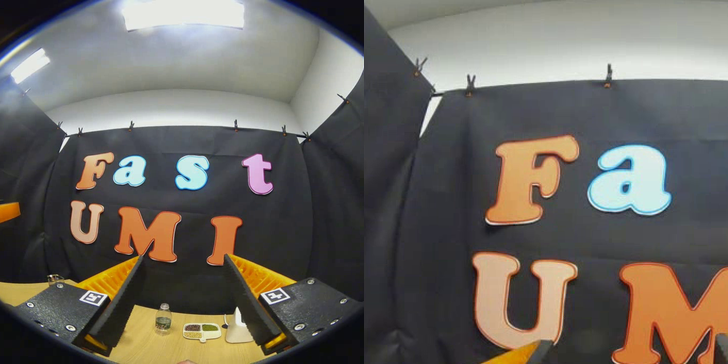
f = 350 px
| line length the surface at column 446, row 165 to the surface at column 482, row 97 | 0.38 m |
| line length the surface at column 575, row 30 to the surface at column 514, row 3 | 0.71 m |
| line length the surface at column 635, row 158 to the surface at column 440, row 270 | 0.71 m |
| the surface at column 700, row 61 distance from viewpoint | 1.79 m |
